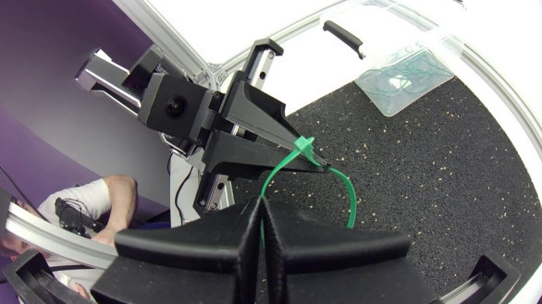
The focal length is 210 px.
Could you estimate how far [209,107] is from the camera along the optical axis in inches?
6.16

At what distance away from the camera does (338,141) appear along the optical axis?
39.7cm

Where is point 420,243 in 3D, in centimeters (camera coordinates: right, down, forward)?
(23.3, 14.4, 24.4)

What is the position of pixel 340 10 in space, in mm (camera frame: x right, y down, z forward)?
(136, -268, 319)

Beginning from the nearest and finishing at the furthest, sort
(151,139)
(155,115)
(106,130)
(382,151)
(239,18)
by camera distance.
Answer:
(155,115) → (382,151) → (239,18) → (106,130) → (151,139)

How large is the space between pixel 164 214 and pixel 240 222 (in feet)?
6.12

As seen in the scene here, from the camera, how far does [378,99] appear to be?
1.252ft

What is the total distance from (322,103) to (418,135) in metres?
0.23

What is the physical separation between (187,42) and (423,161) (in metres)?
0.75

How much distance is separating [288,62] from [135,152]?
146.7 centimetres

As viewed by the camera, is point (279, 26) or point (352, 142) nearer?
point (352, 142)

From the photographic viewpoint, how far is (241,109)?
0.14 meters

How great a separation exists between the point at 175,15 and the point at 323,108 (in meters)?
0.57

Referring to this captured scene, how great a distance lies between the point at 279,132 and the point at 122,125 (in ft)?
5.91

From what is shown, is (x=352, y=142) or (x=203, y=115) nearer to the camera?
(x=203, y=115)

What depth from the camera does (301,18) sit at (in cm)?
65.2

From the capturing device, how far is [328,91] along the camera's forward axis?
478 mm

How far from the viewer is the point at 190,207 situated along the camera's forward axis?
51.2 cm

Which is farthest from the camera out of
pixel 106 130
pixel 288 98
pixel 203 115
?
pixel 106 130

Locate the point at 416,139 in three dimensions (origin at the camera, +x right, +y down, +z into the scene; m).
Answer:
(0.269, -0.021, 0.320)

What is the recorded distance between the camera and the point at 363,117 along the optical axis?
1.294 feet

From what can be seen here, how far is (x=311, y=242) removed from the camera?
0.04 meters

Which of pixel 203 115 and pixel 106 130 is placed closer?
pixel 203 115
